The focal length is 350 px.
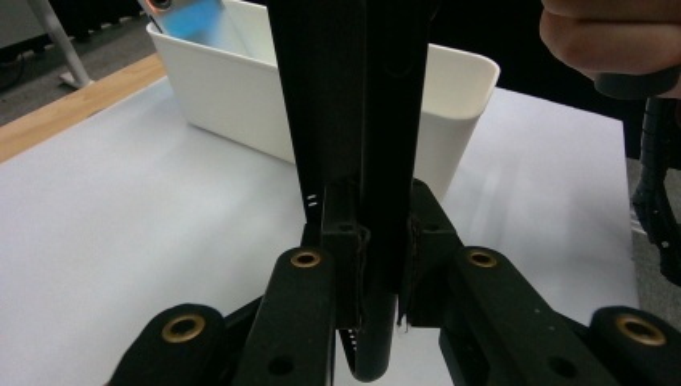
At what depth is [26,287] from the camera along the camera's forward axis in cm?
22.2

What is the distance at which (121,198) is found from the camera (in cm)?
27.8

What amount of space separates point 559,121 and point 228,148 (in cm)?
35.6

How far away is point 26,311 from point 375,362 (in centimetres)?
23.2

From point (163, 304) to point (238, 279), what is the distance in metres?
0.048

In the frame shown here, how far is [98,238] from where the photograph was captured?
250 mm

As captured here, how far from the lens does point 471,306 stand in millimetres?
62

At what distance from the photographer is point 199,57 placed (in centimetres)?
26.8

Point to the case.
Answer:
[354, 121]

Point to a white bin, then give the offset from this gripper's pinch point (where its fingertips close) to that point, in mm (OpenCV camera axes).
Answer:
[265, 89], offset (-65, -84, 147)

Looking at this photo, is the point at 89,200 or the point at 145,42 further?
the point at 145,42

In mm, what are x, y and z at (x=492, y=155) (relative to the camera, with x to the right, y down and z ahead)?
(149, -37, 338)

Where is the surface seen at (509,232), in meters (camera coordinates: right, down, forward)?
(0.134, 0.031, 0.271)

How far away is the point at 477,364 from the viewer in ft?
0.207

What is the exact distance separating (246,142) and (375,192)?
10.20 inches

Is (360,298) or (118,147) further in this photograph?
(118,147)

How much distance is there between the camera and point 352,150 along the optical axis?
0.369 ft

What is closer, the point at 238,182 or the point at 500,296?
the point at 500,296

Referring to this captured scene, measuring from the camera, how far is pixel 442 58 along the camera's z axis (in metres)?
0.281
